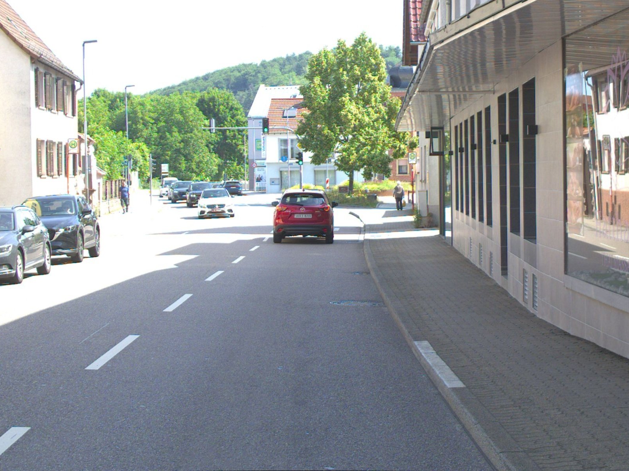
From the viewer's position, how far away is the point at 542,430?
27.8ft

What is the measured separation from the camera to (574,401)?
371 inches

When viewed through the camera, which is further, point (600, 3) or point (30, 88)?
point (30, 88)

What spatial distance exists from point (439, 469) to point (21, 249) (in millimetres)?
18146

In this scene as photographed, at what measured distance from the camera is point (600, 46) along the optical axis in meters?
13.2

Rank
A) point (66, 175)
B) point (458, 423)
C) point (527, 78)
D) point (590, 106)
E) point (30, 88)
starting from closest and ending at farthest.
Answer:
point (458, 423) → point (590, 106) → point (527, 78) → point (30, 88) → point (66, 175)

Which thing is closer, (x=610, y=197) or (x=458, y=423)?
(x=458, y=423)

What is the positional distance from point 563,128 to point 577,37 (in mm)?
1245

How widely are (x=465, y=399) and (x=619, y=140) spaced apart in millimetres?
4381

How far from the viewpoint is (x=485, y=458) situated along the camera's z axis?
817 cm

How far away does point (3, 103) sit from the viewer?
1627 inches

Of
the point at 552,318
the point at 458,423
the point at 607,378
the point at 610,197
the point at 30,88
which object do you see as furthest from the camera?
the point at 30,88

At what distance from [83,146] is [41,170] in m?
6.87

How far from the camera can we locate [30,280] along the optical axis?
2492cm

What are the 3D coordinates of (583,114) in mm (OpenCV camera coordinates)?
(2723, -1225, 13687)

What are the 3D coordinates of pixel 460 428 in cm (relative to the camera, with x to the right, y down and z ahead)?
(99, 131, 921)

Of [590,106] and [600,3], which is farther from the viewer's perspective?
[590,106]

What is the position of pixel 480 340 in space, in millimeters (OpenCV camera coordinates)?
(1681, 1051, 13649)

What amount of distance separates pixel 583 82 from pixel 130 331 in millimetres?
5684

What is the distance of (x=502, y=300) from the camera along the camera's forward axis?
59.3 feet

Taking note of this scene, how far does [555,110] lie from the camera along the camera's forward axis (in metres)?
14.4

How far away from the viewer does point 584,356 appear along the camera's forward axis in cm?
1167

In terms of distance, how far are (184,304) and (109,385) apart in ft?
25.7
